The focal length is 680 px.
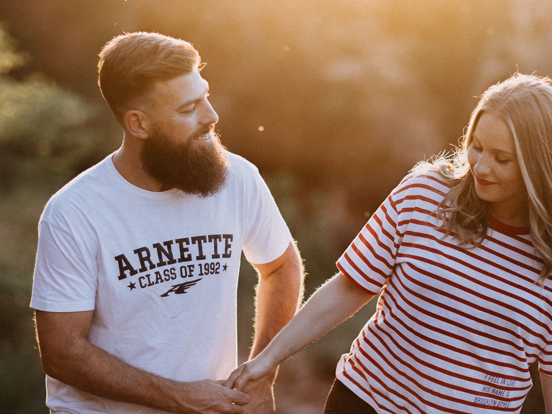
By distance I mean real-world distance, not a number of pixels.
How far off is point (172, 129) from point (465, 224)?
3.30ft

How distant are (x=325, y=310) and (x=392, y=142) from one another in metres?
10.0

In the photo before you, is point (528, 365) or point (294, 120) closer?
point (528, 365)

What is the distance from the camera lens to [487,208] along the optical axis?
6.89 feet

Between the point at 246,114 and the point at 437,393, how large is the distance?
11108mm

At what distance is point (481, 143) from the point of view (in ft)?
6.75

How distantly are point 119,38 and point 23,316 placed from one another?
4.47m

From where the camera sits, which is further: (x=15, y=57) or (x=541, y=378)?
(x=15, y=57)

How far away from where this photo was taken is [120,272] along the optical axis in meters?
2.23

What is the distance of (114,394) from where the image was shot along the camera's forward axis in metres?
2.16

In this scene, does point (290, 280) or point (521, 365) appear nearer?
point (521, 365)

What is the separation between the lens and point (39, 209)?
33.6 ft

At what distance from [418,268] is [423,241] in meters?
0.08

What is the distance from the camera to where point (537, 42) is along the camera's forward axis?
10.5 meters

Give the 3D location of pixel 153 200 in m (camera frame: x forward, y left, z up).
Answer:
(2.32, 0.41, 0.02)

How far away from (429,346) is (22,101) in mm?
10204

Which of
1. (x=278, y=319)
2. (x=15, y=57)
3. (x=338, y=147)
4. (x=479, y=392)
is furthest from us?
(x=338, y=147)

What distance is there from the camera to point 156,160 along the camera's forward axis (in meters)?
2.29

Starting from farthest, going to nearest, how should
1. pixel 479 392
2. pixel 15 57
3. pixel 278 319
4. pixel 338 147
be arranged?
pixel 338 147 → pixel 15 57 → pixel 278 319 → pixel 479 392

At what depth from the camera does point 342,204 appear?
1193 cm

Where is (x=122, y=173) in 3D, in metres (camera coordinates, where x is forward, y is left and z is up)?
(2.33, 0.51, 0.11)

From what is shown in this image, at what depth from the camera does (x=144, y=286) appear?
7.36ft

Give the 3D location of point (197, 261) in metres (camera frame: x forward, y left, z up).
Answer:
(2.33, 0.26, -0.19)
